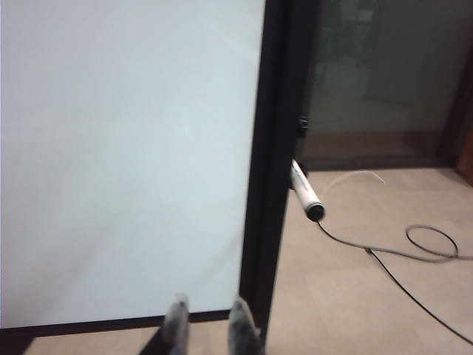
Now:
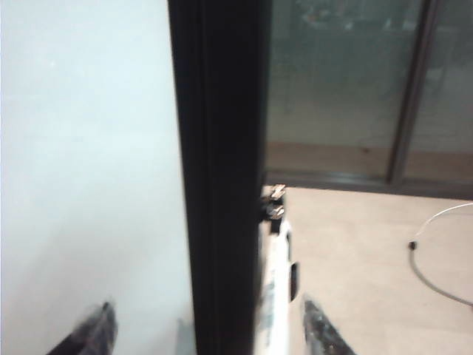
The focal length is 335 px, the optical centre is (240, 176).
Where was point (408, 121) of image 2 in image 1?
[302, 109]
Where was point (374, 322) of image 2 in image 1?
[297, 274]
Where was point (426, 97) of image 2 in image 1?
[314, 88]
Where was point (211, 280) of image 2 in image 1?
[269, 173]
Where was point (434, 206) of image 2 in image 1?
[327, 179]
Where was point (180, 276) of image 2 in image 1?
[244, 179]
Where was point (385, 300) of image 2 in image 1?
[303, 256]
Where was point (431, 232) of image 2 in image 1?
[328, 199]
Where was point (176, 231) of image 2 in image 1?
[245, 150]
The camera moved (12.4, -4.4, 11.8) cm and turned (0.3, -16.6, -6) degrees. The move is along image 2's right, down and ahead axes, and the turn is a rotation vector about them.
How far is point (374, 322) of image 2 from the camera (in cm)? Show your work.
In image 1: (297, 274)
Lens distortion: small
With the camera's turn undone = (297, 274) rotated by (-0.3, 16.6, 6) degrees = (393, 297)
Disparity in y = 297 - 322 = -25 px
Pixels from centre = 297 - 176 = 121 px
Depth = (focal length × move down - pixels from centre × move ahead) / disparity = (335 × (-4.4) - 121 × 11.8) / (-25) = (-1474 - 1427.8) / (-25) = -2901.8 / (-25) = 116.1 cm
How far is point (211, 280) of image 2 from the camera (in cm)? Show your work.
In image 1: (269, 173)
Lens distortion: small
With the camera's turn undone = (269, 173) rotated by (-0.3, 16.6, 6) degrees = (372, 183)
Disparity in x = 372 - 211 = 161 px
Pixels from centre = 372 - 240 = 132 px
Depth = (focal length × move right - pixels from centre × move ahead) / disparity = (335 × 12.4 - 132 × 11.8) / 161 = (4154 - 1557.6) / 161 = 2596.4 / 161 = 16.1 cm
